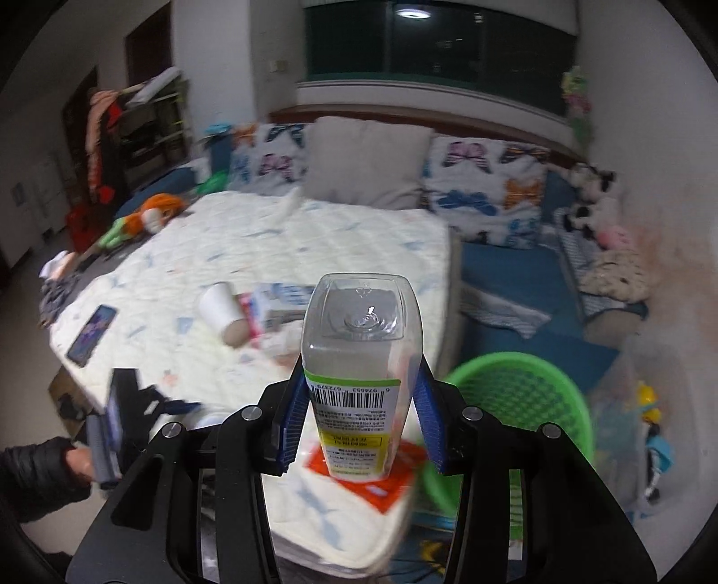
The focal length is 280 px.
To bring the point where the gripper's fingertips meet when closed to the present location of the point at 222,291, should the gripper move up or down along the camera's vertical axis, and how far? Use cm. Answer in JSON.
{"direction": "up", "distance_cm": 3.4}

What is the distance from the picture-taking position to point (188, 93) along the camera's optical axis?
53.87 inches

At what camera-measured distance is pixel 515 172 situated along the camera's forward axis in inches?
38.39

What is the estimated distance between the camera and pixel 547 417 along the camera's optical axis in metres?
0.347

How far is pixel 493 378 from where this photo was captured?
1.244ft

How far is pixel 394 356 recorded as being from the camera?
0.096 m

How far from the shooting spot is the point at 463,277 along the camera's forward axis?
3.201 feet

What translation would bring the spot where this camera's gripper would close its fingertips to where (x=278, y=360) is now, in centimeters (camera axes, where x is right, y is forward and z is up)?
(-9.8, 17.9, -4.6)

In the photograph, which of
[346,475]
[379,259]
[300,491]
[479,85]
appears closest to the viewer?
[346,475]

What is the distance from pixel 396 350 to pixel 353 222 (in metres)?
0.568

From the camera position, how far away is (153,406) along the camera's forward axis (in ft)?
0.791

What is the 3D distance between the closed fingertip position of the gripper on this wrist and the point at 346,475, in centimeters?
8.5

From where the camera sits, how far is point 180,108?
1.459 metres

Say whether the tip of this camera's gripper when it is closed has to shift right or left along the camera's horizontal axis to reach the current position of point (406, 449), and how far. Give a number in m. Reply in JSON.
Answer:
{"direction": "right", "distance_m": 0.048}

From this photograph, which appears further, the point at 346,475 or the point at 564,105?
the point at 564,105

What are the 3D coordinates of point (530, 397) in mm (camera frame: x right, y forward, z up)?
(282, 372, -178)

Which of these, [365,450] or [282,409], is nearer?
[282,409]

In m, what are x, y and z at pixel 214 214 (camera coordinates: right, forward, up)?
(-0.419, 0.695, 0.218)

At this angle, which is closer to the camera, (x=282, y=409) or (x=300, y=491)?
(x=282, y=409)

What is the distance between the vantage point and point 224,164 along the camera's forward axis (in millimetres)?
1528

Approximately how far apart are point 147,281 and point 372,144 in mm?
1049

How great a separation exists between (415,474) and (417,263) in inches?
14.67

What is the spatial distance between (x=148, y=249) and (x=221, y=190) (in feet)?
3.565

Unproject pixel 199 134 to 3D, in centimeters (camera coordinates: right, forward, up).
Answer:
(-122.8, 159.4, 118.0)

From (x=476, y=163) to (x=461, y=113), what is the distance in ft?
2.873

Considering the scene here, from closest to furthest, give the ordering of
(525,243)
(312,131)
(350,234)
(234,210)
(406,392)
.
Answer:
(406,392)
(350,234)
(234,210)
(525,243)
(312,131)

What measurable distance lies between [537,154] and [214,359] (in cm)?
133.6
